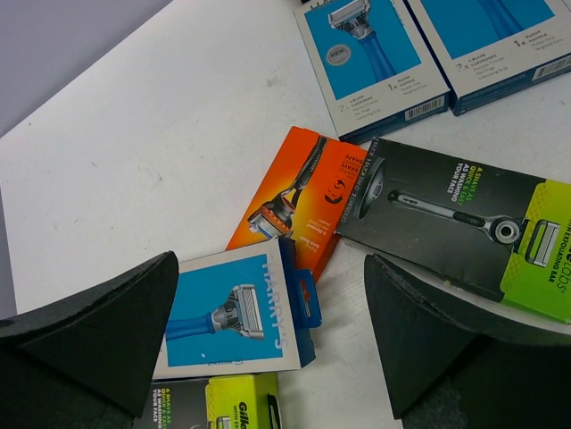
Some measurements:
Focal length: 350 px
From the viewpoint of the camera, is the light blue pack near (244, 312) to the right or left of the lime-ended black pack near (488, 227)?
left

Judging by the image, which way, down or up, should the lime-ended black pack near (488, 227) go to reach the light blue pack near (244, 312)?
down

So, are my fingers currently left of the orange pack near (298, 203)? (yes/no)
Yes.

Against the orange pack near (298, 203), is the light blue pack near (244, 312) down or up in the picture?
down

